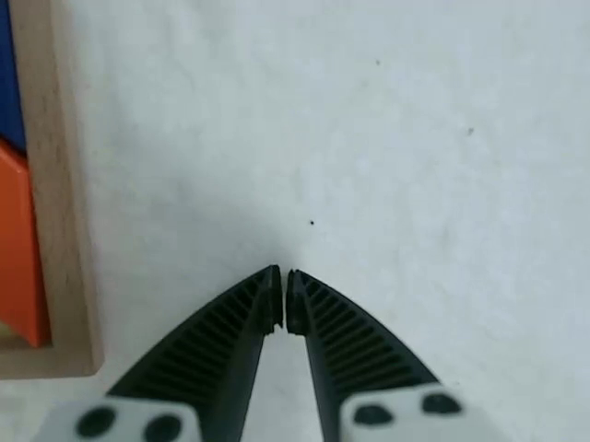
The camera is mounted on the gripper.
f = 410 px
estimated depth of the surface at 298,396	13.1 centimetres
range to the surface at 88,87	10.7 centimetres
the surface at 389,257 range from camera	12.3 centimetres
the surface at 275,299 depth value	11.5 centimetres
